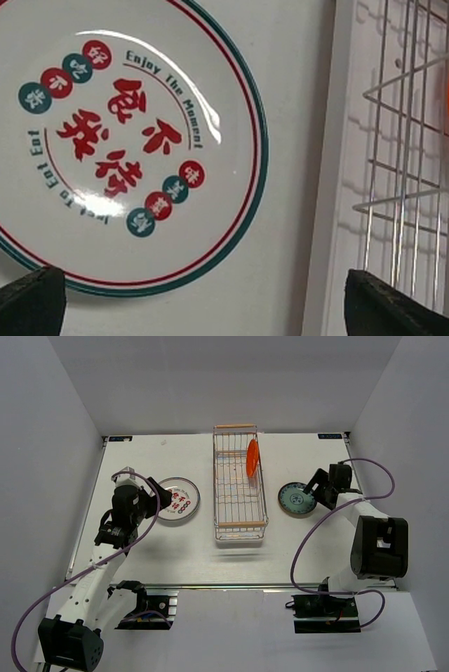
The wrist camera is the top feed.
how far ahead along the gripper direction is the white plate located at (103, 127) 15.9 cm.
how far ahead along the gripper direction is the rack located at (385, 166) 21.7 cm.
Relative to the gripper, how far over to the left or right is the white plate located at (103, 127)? Left: 6.7 cm.
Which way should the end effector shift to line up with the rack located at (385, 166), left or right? Right.
